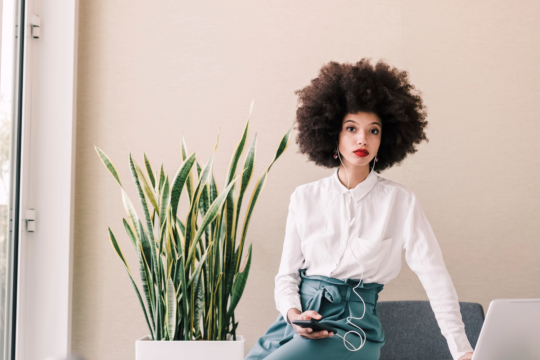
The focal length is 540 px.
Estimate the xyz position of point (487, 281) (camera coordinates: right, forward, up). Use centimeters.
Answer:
(105, 259, -49)

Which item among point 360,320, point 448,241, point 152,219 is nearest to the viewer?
point 360,320

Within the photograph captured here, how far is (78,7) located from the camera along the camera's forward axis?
2.61 metres

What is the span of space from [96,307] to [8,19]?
1325 mm

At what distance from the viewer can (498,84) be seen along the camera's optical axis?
8.74 feet

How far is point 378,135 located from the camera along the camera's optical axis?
6.11 ft

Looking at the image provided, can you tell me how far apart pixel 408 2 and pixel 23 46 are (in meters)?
1.83

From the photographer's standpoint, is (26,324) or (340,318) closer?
(340,318)

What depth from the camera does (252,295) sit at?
2.55 meters

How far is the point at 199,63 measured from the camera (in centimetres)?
265

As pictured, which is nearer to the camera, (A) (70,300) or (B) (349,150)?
(B) (349,150)

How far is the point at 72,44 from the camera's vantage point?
254 centimetres

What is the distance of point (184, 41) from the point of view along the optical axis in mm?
2661

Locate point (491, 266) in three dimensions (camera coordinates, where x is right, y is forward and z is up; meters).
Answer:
(1.07, 2.60, -0.42)

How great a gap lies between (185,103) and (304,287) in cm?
125

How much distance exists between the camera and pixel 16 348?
2388 mm

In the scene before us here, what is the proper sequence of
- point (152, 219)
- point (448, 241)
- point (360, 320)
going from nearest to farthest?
point (360, 320) < point (152, 219) < point (448, 241)

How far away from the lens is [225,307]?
2.16m

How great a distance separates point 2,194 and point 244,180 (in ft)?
3.25

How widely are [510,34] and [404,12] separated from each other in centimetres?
54

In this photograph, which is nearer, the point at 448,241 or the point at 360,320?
the point at 360,320

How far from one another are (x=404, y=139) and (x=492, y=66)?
3.32 feet

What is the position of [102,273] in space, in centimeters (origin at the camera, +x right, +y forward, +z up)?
(-79, 257, -44)
